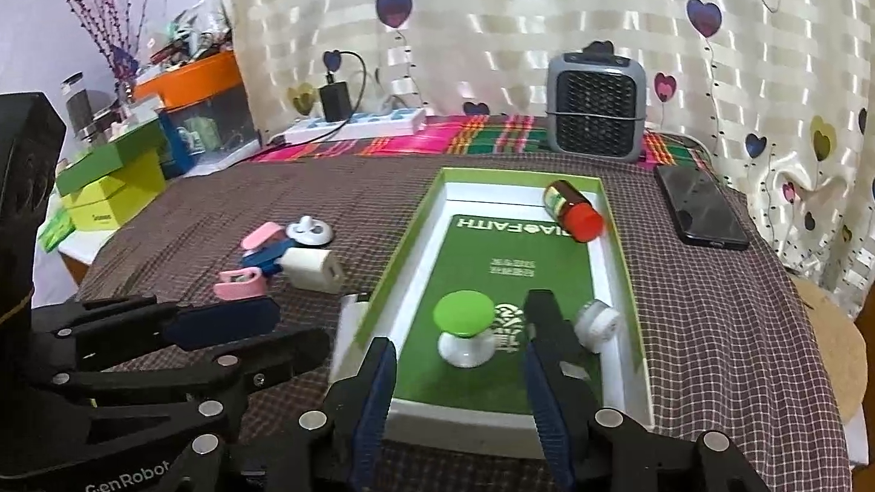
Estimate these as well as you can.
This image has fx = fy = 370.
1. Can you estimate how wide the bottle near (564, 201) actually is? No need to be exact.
3 centimetres
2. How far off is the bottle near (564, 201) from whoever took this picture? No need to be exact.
29 centimetres
